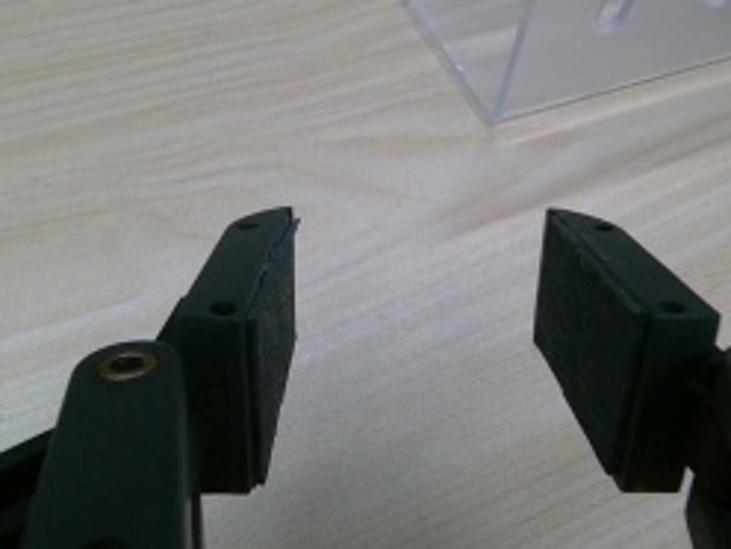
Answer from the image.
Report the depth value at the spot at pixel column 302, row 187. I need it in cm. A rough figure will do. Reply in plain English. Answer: The spot at pixel column 302, row 187 sits 18 cm from the camera.
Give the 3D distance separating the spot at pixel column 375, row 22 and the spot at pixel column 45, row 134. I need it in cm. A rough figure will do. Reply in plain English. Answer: The real-world distance between the spot at pixel column 375, row 22 and the spot at pixel column 45, row 134 is approximately 11 cm.
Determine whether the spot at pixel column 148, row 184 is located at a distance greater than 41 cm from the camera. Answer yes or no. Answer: no
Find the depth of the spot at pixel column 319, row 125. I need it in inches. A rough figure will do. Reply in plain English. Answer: The spot at pixel column 319, row 125 appears at a camera distance of 7 in.
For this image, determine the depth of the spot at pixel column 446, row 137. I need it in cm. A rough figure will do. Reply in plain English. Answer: Looking through the camera, the spot at pixel column 446, row 137 is about 19 cm away.
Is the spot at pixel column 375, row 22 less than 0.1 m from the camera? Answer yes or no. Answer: no
